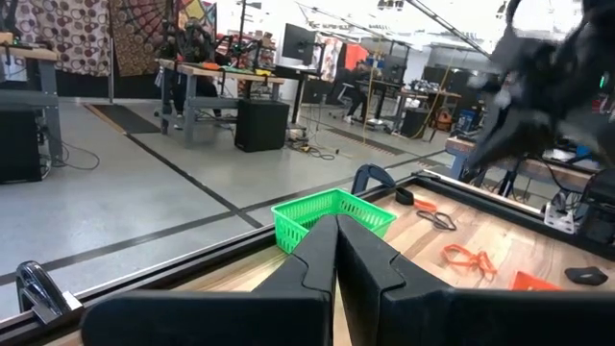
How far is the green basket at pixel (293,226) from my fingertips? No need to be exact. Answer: about 278 millimetres
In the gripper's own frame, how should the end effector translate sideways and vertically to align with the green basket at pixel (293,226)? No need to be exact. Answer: left: 31 millimetres; down: 133 millimetres
